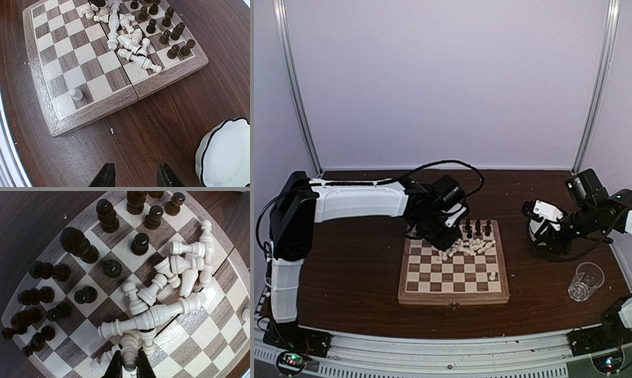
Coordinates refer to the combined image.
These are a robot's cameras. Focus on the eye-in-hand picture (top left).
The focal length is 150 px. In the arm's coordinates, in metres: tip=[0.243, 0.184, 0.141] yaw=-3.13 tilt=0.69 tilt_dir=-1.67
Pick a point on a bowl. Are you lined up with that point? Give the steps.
Bowl: at (231, 156)
Where the gripper would land, going straight down: (128, 149)
Offset right in the picture ≈ 0.187 m
Offset up in the picture ≈ -0.032 m
Picture right, in the arm's axes = (cos(yaw), sin(yaw)) = (cos(-3.13), sin(-3.13)) = (-1.000, -0.012)
Picture up, in the arm's axes = (-sin(yaw), cos(yaw)) = (0.012, -1.000)
Move = offset right * picture right + offset up * picture up = 0.187 * (-1.000, -0.012) + (-0.032) * (0.012, -1.000) = (-0.187, 0.030) m
Goal = tip + move = (0.243, 0.184) + (-0.187, 0.030) = (0.056, 0.214) m
Distance to move = sqrt((-0.187)^2 + 0.030^2) = 0.189 m
Lined up (within 0.02 m)? 0.189 >= 0.02, so no
